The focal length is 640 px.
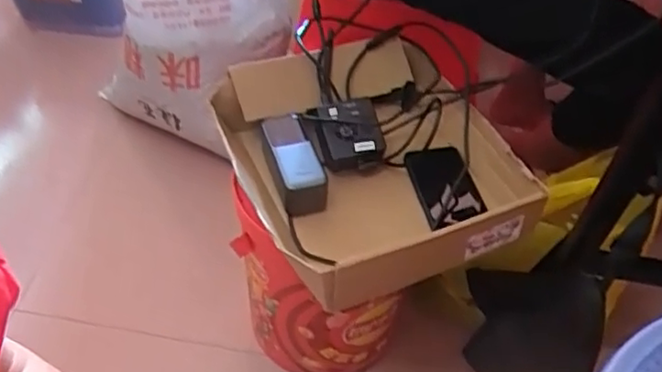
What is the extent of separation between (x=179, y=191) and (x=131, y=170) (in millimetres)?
122

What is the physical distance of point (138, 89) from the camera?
3.882 feet

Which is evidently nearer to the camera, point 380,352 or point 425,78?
point 425,78

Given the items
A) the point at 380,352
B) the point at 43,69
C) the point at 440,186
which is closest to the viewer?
the point at 440,186

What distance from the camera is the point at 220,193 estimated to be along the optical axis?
1293mm

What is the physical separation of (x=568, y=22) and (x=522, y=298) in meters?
0.470

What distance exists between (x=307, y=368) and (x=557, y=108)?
0.659m

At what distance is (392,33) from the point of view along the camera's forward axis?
35.17 inches

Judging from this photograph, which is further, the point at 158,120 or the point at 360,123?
the point at 158,120

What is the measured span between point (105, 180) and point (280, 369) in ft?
1.998

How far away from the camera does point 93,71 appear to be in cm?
132.8

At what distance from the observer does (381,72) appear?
2.877ft

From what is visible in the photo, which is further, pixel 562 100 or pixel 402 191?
pixel 562 100

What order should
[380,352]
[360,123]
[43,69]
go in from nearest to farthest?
[360,123] → [380,352] → [43,69]

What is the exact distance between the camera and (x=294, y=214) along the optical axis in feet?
2.566

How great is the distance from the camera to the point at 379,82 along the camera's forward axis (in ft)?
2.854

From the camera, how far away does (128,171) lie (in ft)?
4.486

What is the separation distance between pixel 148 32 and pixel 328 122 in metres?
0.448

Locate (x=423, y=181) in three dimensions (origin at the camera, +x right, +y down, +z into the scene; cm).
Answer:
(12.7, -0.6, 88.0)

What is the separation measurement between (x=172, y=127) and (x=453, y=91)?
576 mm

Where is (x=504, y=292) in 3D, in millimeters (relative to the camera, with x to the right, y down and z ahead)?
(254, 156, 936)

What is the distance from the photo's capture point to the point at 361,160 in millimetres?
815

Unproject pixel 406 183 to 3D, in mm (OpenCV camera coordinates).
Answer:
(96, -3, 814)
